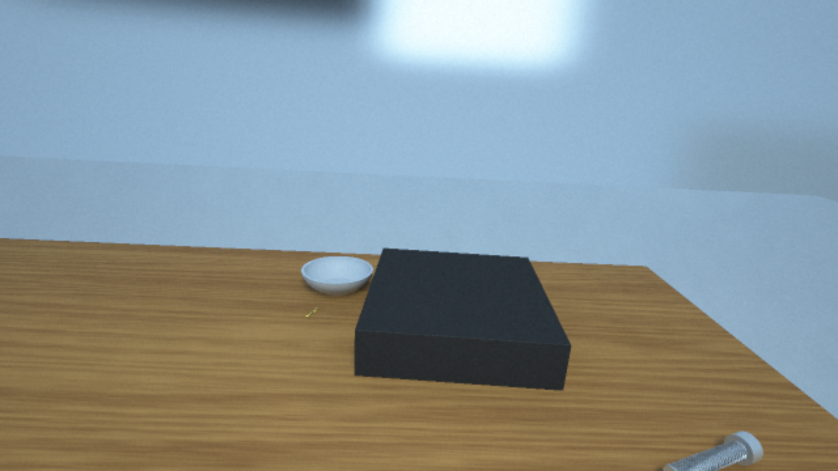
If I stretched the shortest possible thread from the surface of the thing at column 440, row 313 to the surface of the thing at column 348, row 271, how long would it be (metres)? around 0.01 m
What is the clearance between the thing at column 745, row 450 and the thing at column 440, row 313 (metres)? around 0.12 m
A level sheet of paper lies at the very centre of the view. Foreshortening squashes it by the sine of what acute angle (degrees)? around 19°
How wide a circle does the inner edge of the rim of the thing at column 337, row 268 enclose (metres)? around 0.09 m
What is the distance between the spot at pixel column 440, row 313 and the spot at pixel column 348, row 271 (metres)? around 0.24 m
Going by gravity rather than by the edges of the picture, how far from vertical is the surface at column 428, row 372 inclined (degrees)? around 0°
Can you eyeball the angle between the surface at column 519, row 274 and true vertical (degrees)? around 90°
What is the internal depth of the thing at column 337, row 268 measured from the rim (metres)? around 0.03 m
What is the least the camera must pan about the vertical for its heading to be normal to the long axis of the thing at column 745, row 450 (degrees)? around 23°
